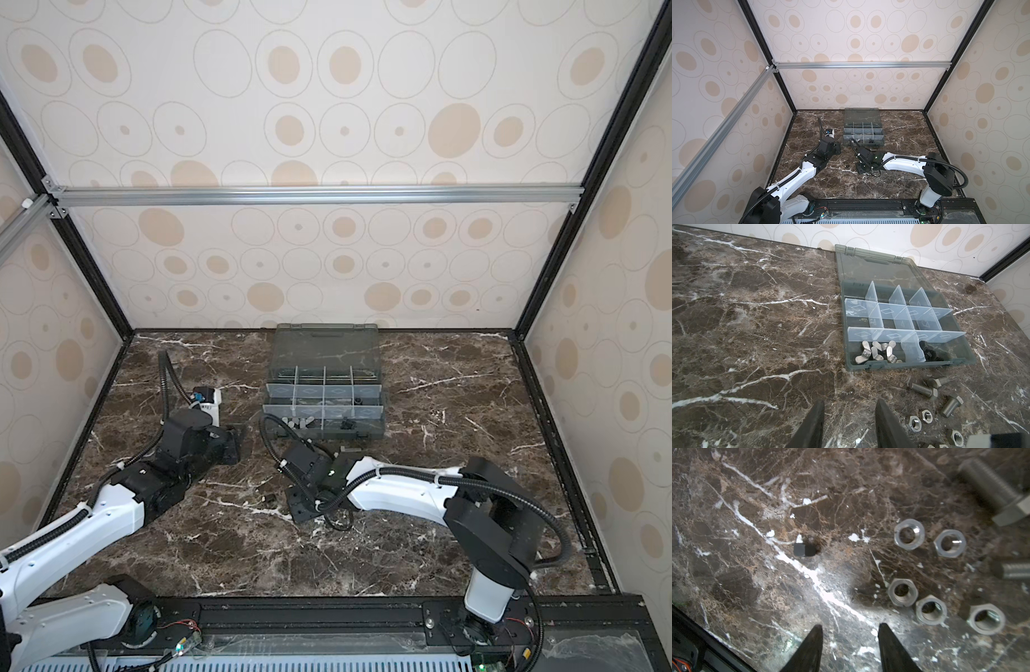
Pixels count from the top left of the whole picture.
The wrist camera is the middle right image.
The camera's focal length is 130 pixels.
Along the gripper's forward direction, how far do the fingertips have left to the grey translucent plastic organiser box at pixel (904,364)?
Something like 124 millimeters.

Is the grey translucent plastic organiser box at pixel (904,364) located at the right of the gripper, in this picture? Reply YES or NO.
YES.

